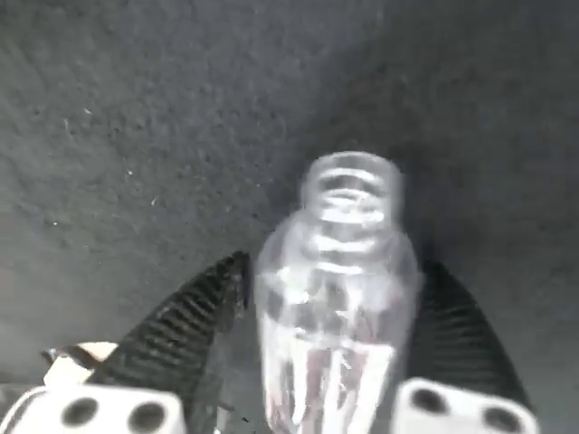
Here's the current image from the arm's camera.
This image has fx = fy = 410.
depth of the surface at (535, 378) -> 152 mm
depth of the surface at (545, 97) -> 86 mm
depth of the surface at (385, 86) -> 93 mm
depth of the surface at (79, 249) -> 165 mm
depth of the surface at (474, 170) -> 102 mm
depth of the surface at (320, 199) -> 110 mm
